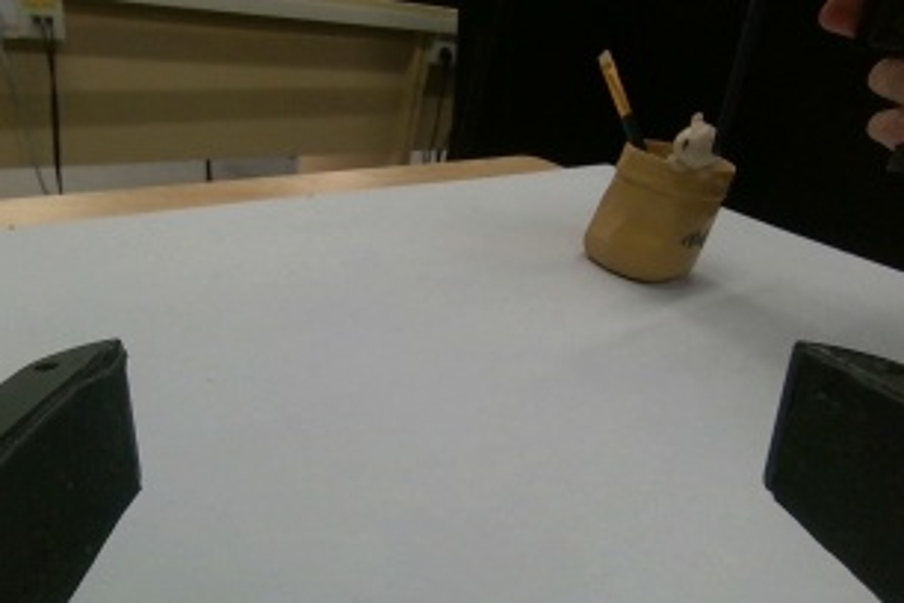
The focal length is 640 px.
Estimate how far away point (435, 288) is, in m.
0.373
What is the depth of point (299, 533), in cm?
20.3
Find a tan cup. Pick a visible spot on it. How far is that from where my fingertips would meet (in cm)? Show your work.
Where the fingertips would meet: at (440, 366), depth: about 11.2 cm
Tan cup: at (657, 214), depth: about 40.5 cm
Ahead = object depth - fingertip depth = 40.5 - 11.2 = 29.3 cm
Right of the fingertips: about 16.4 cm
Down from the fingertips: about -9.1 cm
Total distance = sqrt(ahead^2 + right^2 + down^2) = sqrt(29.3^2 + 16.4^2 + (-9.1)^2) = 34.8 cm
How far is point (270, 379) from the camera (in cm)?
27.0
